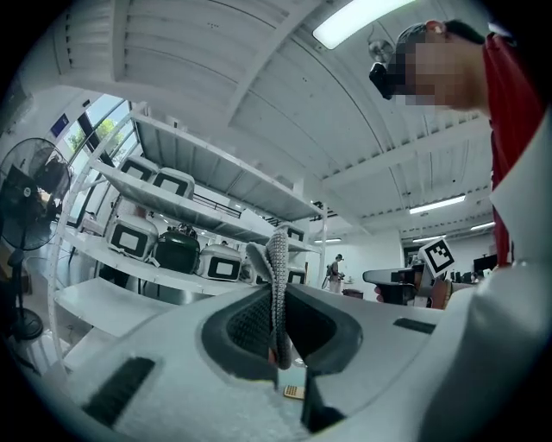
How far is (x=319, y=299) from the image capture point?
0.237 ft

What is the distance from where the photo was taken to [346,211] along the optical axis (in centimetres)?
319.8

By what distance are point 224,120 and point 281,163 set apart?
108.2 cm

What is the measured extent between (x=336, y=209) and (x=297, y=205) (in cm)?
205.5

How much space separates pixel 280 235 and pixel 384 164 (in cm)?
235.6

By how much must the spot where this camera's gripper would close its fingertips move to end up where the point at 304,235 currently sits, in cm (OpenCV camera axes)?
(30.8, 9.9, 141.1)

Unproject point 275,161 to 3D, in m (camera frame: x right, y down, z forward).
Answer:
(-0.043, -0.987, 2.009)

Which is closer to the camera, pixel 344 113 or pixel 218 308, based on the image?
pixel 218 308

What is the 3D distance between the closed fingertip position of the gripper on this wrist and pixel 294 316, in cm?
3.2

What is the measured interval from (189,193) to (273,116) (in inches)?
59.31

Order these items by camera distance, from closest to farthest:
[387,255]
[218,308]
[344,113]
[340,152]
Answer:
1. [218,308]
2. [344,113]
3. [340,152]
4. [387,255]

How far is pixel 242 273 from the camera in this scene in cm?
106.8

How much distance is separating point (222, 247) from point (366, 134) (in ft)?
7.28

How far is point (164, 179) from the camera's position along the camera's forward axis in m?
0.70

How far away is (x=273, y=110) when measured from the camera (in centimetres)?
138.5

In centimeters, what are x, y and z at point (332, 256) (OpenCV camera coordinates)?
(227.1, 144.3, 513.7)

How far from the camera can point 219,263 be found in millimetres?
862

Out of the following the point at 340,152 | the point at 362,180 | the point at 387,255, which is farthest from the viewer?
the point at 387,255

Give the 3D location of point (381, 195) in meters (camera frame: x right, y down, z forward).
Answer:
(2.442, -0.637, 2.580)

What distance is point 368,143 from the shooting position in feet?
5.00

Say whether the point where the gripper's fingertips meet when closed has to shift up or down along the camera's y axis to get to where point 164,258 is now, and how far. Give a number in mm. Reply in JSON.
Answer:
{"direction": "down", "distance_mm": 173}

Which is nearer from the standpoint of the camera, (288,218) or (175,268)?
(175,268)

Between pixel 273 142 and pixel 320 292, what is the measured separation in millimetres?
2254

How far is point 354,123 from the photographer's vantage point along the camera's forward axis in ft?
4.33

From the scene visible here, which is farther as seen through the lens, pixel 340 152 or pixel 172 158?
pixel 340 152

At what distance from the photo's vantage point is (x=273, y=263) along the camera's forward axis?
0.10 metres

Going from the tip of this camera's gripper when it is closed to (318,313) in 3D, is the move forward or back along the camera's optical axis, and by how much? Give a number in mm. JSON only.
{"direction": "back", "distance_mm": 47}
